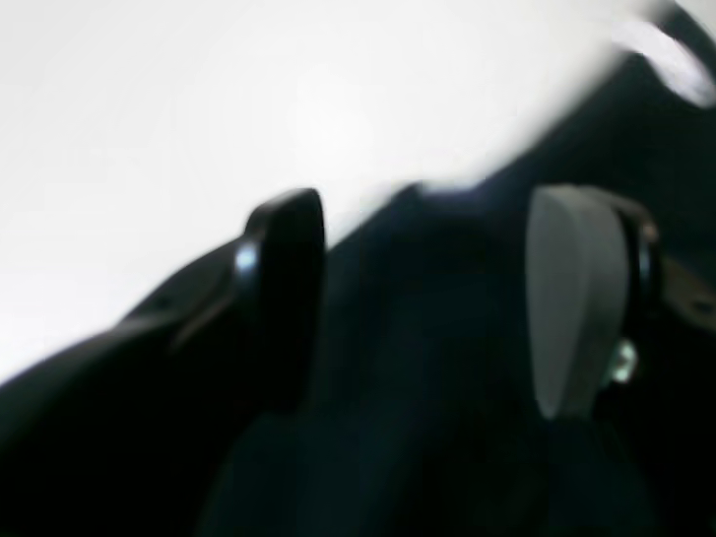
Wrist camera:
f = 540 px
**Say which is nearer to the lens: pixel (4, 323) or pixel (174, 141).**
pixel (4, 323)

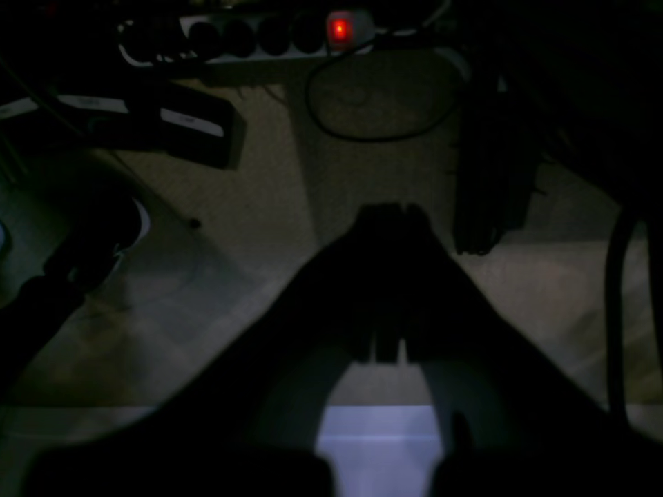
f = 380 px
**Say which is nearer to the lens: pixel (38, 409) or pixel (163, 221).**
pixel (163, 221)

